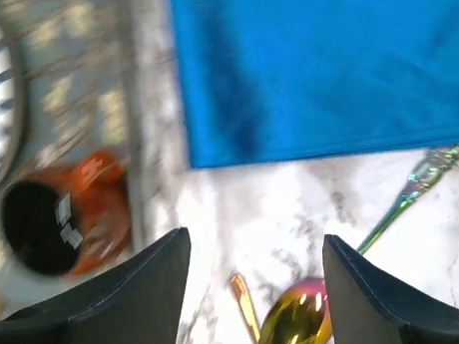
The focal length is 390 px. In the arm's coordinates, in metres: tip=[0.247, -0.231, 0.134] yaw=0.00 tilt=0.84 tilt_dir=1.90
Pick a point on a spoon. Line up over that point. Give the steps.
Spoon: pixel (296, 330)
Going straight down, the gripper lands at: (319, 207)
Offset right in the image ≈ -0.008 m
Offset up in the image ≈ -0.076 m
Image right, in the arm's axes = (cos(yaw), sin(yaw)) = (cos(0.00), sin(0.00)) = (1.000, 0.000)
Image up, in the arm's axes = (-sin(yaw), cos(yaw)) = (0.000, 1.000)
Move = offset right * image right + offset up * image up = -0.008 * (1.000, 0.000) + (-0.076) * (0.000, 1.000) = (-0.008, -0.076) m
Goal = tip + move = (0.247, -0.231) + (-0.008, -0.076) = (0.239, -0.307) m
Length of the move = sqrt((-0.008)^2 + (-0.076)^2) = 0.076 m
Lined up to begin with (within 0.02 m)? 0.076 >= 0.02, so no
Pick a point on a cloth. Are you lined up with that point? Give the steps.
Cloth: pixel (313, 55)
Going straight down, the gripper lands at: (319, 207)
Offset right in the image ≈ -0.002 m
Offset up in the image ≈ 0.096 m
Image right, in the arm's axes = (cos(yaw), sin(yaw)) = (cos(0.00), sin(0.00)) = (1.000, 0.000)
Image up, in the arm's axes = (-sin(yaw), cos(yaw)) = (0.000, 1.000)
Move = offset right * image right + offset up * image up = -0.002 * (1.000, 0.000) + 0.096 * (0.000, 1.000) = (-0.002, 0.096) m
Goal = tip + move = (0.247, -0.231) + (-0.002, 0.096) = (0.245, -0.135) m
Length of the move = sqrt((-0.002)^2 + 0.096^2) = 0.096 m
Lined up (within 0.02 m)? 0.096 >= 0.02, so no
